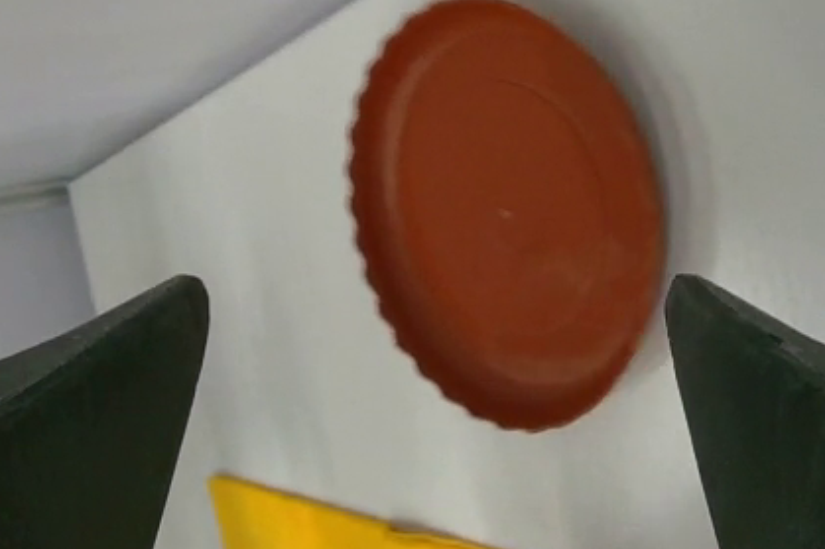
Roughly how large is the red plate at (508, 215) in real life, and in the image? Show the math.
Real span ≈ 16.2 cm
Edge pixels: (451, 0), (563, 422)
Apparent span = √((563 − 451)² + (422 − 0)²) = 437 px
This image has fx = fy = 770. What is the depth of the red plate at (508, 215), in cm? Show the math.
Depth = focal length × real span / apparent span = 770 × 16.2 / 437 = 28.5 cm
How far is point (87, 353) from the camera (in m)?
0.102
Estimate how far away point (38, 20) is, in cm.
32.3
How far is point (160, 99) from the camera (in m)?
0.515
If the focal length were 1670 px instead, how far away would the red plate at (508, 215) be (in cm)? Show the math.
Depth = focal length × real span / apparent span = 1670 × 16.2 / 437 = 61.9 cm
